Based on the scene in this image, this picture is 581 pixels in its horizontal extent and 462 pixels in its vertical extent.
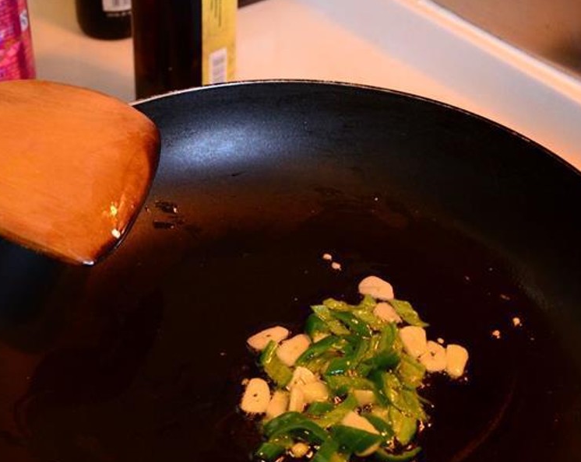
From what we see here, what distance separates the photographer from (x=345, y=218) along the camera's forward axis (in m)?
0.81

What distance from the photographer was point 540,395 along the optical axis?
67 cm

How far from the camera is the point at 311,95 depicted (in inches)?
32.4

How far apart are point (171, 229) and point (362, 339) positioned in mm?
191

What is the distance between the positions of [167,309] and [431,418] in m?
0.21

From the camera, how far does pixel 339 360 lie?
685mm

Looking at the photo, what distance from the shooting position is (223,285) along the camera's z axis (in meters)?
0.75

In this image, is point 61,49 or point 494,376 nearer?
point 494,376

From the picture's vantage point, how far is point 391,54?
42.4 inches

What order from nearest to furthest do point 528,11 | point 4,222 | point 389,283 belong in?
point 4,222 < point 389,283 < point 528,11

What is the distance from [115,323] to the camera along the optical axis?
0.71 m

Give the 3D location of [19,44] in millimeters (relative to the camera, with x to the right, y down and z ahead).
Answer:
(-246, -169, 898)

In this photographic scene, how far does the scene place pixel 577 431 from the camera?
65 centimetres

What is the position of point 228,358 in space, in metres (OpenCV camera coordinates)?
(-0.04, 0.09, 0.69)

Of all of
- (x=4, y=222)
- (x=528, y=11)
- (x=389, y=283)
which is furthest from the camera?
(x=528, y=11)

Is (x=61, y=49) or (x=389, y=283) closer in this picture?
(x=389, y=283)

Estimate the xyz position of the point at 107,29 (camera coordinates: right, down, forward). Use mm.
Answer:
(-198, -218, 1080)

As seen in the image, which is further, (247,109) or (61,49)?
(61,49)

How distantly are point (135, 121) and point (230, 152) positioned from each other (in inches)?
5.6

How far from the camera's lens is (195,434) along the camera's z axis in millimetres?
639

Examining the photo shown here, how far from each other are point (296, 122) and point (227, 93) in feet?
0.21

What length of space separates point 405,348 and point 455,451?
9cm

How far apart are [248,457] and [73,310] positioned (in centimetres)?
18
